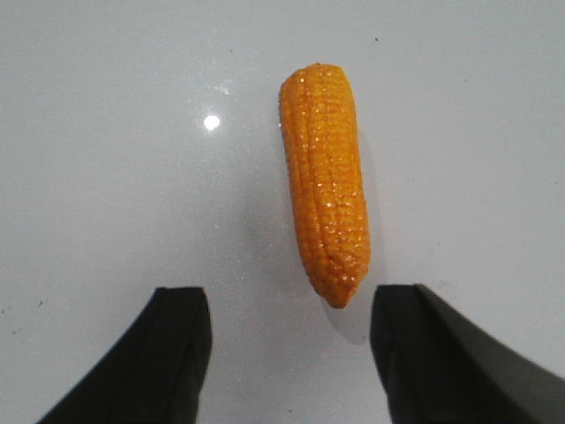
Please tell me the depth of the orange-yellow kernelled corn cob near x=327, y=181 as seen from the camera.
8.6 inches
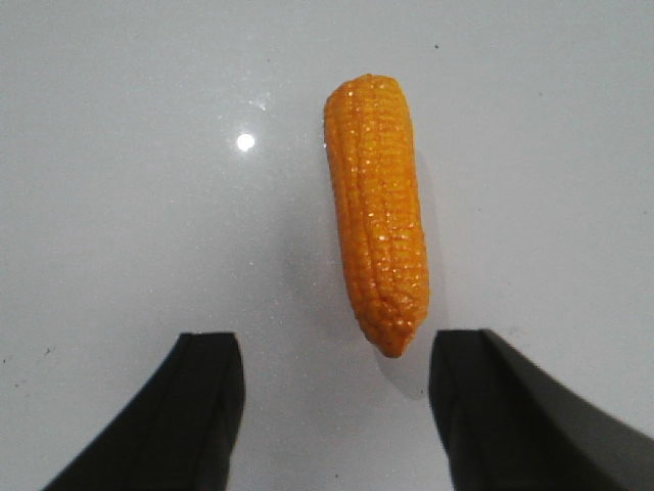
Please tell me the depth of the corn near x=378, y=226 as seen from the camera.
8.5 inches
